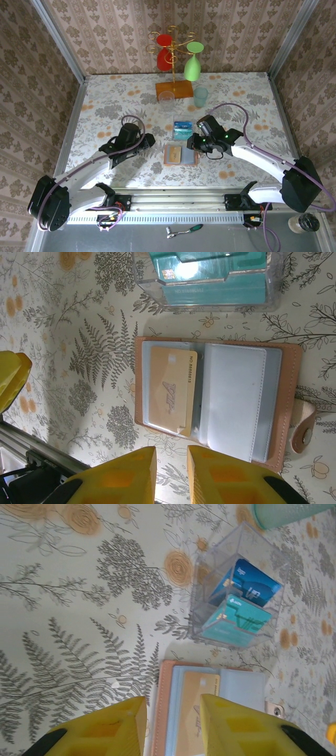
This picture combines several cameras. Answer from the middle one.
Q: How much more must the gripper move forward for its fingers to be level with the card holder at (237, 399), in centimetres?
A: About 7.7 centimetres along the axis.
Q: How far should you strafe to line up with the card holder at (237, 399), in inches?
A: From here, 2.2 inches right.
